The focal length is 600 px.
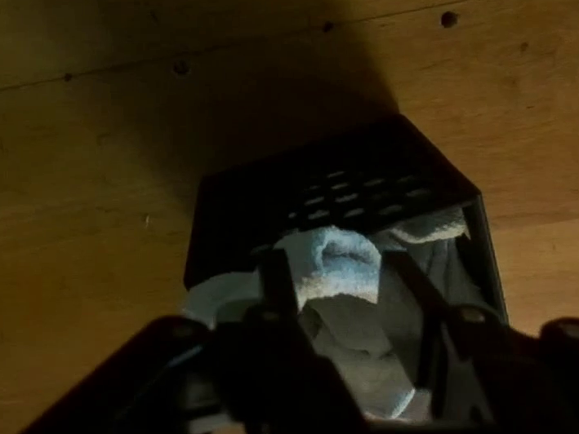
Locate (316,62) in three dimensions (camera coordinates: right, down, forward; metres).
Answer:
(0.016, -0.093, 0.361)

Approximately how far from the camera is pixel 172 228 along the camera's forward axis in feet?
1.311

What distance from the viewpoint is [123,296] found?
1.373 feet

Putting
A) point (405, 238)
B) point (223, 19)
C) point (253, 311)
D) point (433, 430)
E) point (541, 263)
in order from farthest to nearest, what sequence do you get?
point (541, 263) > point (223, 19) > point (405, 238) > point (253, 311) > point (433, 430)

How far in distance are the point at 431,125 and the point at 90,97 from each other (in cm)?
21.3

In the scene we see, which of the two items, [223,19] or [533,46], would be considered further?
[533,46]

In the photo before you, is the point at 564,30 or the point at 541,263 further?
the point at 541,263

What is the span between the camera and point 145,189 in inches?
15.20

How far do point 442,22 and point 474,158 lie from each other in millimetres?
90

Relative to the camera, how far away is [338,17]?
35.2 cm

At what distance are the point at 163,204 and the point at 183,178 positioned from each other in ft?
0.076

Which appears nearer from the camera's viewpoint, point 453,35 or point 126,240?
point 453,35

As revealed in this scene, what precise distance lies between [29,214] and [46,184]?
2.6 cm

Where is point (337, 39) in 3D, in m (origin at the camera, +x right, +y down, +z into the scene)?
(0.028, -0.105, 0.357)

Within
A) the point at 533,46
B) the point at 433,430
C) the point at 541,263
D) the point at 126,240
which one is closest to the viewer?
the point at 433,430

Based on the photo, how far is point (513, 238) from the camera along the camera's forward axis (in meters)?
0.424

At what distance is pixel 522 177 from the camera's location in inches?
15.94

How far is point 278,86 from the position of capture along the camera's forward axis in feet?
1.199

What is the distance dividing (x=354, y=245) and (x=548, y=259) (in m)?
0.268

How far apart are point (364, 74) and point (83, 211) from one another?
0.661 ft

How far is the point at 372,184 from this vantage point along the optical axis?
300 mm

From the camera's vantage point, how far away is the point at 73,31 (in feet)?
1.120

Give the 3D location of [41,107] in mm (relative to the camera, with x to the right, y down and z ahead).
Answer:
(-154, -68, 358)
